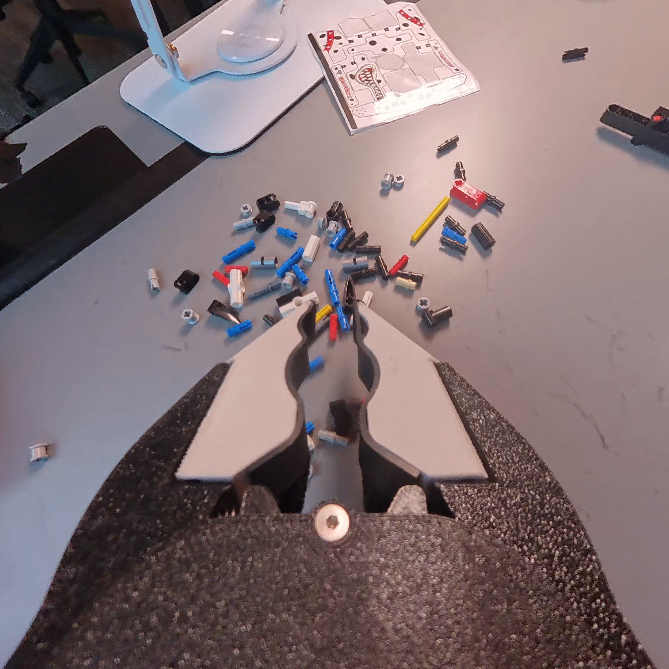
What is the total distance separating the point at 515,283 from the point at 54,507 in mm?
283

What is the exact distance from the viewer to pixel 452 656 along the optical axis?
38mm

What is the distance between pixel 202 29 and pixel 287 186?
225 mm

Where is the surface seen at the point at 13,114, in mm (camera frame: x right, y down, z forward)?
(-1621, -1115, 1543)

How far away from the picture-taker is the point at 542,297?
0.165 metres

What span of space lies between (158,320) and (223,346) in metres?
0.050

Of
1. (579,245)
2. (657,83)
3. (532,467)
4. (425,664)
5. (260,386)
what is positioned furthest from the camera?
(657,83)

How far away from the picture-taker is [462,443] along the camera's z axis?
7.0 cm

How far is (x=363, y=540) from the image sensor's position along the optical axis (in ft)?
0.163

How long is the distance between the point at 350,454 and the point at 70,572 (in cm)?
11.5

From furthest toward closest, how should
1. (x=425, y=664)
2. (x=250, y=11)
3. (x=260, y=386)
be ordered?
1. (x=250, y=11)
2. (x=260, y=386)
3. (x=425, y=664)

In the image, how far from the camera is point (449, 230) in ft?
0.594

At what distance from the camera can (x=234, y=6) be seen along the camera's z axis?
30.2 cm

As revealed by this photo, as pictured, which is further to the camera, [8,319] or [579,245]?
[8,319]

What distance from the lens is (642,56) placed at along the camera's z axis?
215 millimetres

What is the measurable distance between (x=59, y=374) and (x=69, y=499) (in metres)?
0.075

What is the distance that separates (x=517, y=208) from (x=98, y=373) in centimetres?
28.3

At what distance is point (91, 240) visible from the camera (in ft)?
0.737

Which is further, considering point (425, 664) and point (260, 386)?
point (260, 386)

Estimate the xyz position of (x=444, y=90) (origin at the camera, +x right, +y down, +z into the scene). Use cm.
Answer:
(8.7, -19.0, 22.9)

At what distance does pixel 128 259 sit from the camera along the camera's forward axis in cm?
21.3

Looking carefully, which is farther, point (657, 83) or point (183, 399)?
point (657, 83)

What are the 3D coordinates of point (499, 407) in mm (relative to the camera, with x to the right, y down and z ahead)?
(85, 38, 148)
